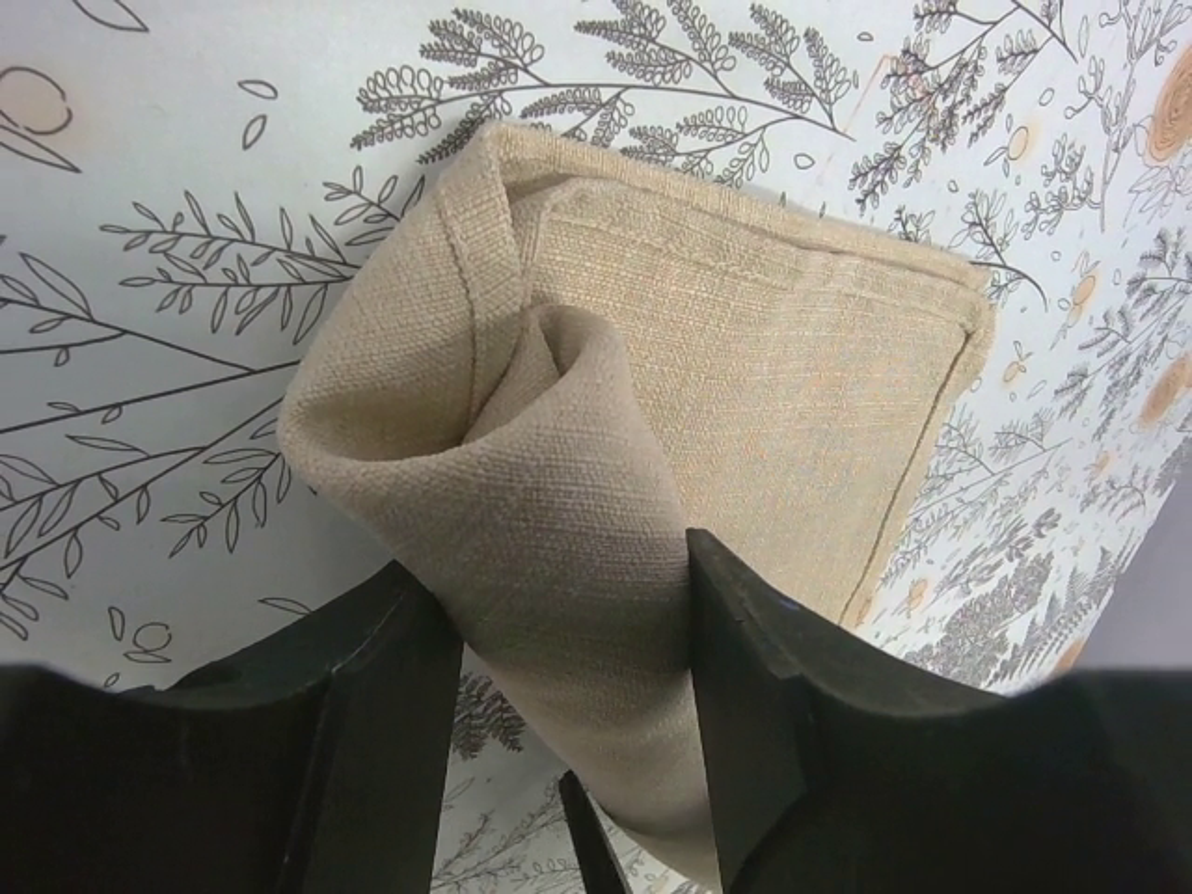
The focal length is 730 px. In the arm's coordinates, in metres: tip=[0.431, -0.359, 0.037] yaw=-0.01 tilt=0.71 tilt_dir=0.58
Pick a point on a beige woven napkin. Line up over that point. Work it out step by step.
Beige woven napkin: pixel (796, 354)
Going straight down, the gripper lands at: (574, 542)
Offset right in the picture ≈ 0.075 m
Offset up in the picture ≈ 0.020 m
Picture right, in the arm's axes = (cos(yaw), sin(yaw)) = (cos(-0.01), sin(-0.01)) = (1.000, -0.010)
Picture up, in the arm's axes = (-sin(yaw), cos(yaw)) = (0.010, 1.000)
Move = offset right × picture right + offset up × picture up = 0.075 × (1.000, -0.010) + 0.020 × (0.010, 1.000) = (0.075, 0.019) m
Target = tip + move = (0.431, -0.359) + (0.075, 0.019) = (0.506, -0.340) m
Distance to move = √(0.075² + 0.019²) = 0.077 m
Already lined up (within 0.02 m)? 0.077 ≥ 0.02, so no
